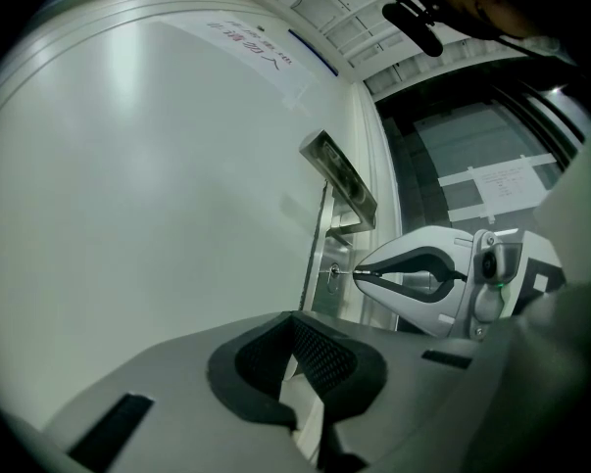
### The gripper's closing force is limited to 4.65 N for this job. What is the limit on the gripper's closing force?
The closing force is limited to 4.65 N.

### Depth comparison between the spot at x=364, y=165 and the lock plate located at x=322, y=284: which is farther?
The more distant is the spot at x=364, y=165.

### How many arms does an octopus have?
Eight arms

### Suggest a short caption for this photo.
Robot grippers by a door handle

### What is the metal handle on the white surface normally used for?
It is used to open and close the door.

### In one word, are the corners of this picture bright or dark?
Dark

### distance from the lock plate located at x=322, y=284 to the point located at x=337, y=271?
Looks like 3.1 cm.

